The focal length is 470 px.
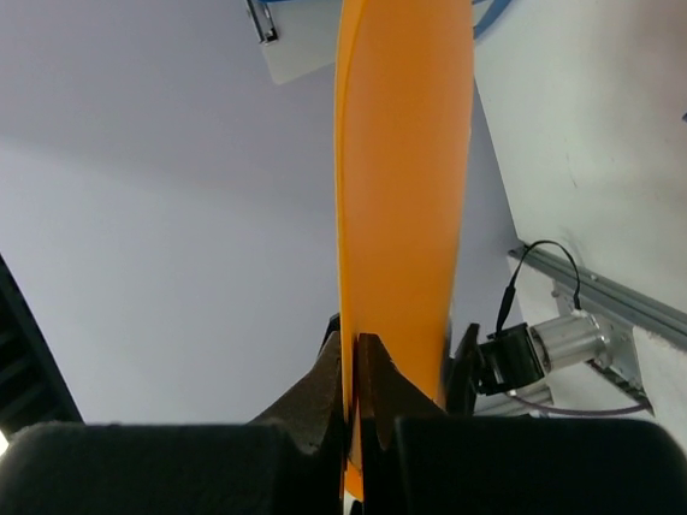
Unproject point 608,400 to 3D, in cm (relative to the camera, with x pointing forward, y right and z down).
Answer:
(65.1, 37.6, 20.3)

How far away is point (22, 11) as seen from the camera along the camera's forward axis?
2.571ft

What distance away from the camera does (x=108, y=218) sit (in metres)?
0.855

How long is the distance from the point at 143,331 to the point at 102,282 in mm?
117

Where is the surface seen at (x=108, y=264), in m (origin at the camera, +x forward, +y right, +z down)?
(0.873, -0.429, 0.013)

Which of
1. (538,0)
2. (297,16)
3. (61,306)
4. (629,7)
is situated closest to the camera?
(629,7)

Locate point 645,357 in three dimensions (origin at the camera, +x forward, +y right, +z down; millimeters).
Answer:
(504, 332, 111)

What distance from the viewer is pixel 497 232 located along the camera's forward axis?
2.815ft

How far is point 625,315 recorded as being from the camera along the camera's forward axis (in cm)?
51.8

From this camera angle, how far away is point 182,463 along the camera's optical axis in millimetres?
33

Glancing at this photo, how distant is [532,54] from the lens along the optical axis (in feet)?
1.817

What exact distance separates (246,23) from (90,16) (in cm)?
25.1

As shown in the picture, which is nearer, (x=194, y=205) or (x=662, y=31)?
(x=662, y=31)

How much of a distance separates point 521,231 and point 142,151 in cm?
66.9

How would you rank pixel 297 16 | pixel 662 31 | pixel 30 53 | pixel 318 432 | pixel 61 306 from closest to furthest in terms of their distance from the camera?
pixel 318 432 → pixel 662 31 → pixel 297 16 → pixel 30 53 → pixel 61 306

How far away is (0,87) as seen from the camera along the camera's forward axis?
80.8 cm

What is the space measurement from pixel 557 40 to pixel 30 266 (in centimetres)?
91.5

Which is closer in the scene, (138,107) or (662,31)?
(662,31)

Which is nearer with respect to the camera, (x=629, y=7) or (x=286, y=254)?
(x=629, y=7)

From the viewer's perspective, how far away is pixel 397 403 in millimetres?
90

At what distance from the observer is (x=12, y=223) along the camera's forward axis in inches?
33.65

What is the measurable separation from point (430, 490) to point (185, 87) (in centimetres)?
87.2

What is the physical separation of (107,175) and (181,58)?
238 mm
